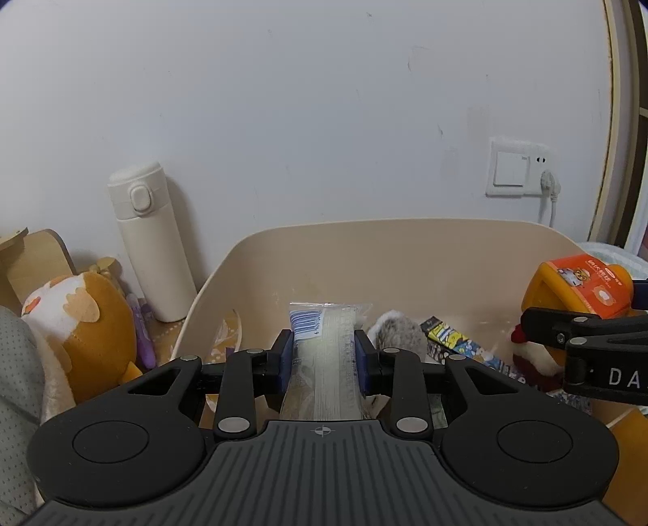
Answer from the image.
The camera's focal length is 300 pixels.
The distance from the camera to point (209, 241) exceeds that to the printed cartoon carton at (458, 344) by 11 centimeters.
Ranking point (251, 155) and the orange bottle at (583, 289) by depth, the farther comes out as point (251, 155).
As far as I can tell, the beige container at (405, 251) is 26 centimeters from the camera.
Comparing how far point (180, 375) and point (401, 242) are from the camera, the farther is point (401, 242).
The orange bottle at (583, 289) and the printed cartoon carton at (458, 344) are 14 centimeters apart.
The range from the camera to point (530, 149) is 37 centimeters.
